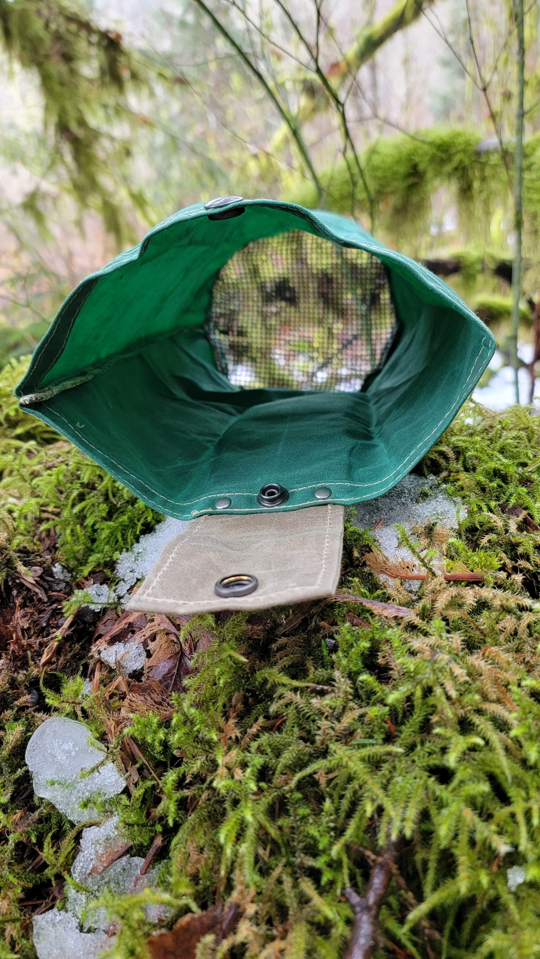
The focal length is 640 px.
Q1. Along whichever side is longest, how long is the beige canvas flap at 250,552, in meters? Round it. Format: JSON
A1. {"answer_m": 0.08}

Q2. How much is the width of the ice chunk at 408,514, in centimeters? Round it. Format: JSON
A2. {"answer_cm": 4}

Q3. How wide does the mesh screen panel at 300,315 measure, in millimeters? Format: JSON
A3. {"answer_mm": 119}

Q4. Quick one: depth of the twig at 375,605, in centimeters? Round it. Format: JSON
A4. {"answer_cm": 22}

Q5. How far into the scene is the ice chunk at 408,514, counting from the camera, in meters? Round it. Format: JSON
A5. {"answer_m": 0.27}

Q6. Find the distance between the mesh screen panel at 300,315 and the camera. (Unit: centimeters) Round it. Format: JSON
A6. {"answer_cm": 42}

